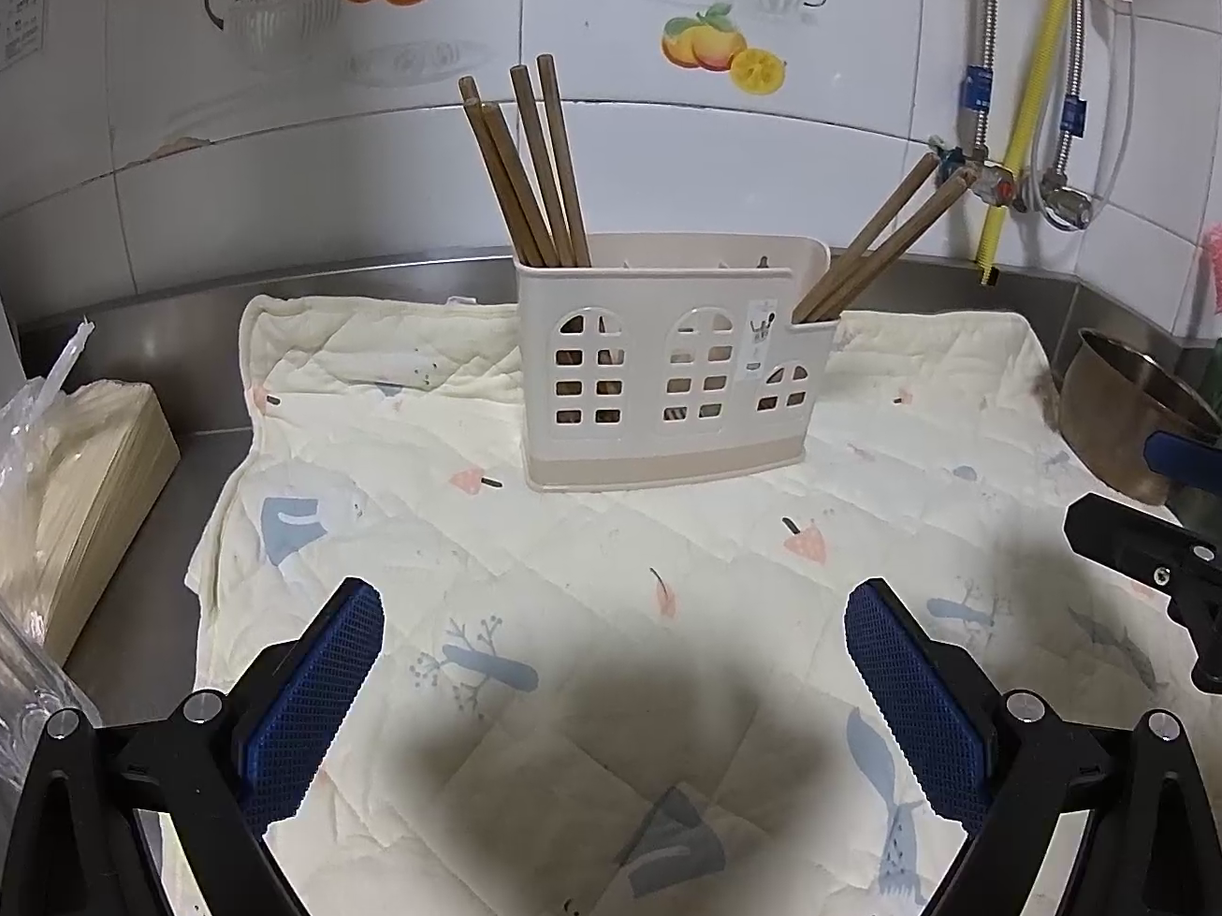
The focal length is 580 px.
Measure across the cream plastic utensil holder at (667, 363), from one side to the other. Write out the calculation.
Real size ≈ 15.5 cm
Edge pixels: (673, 234), (683, 482)
Size in pixels = sqrt((683 - 673)^2 + (482 - 234)^2) = 248 px
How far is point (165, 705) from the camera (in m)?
0.199
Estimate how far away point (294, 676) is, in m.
0.074
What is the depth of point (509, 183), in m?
0.234
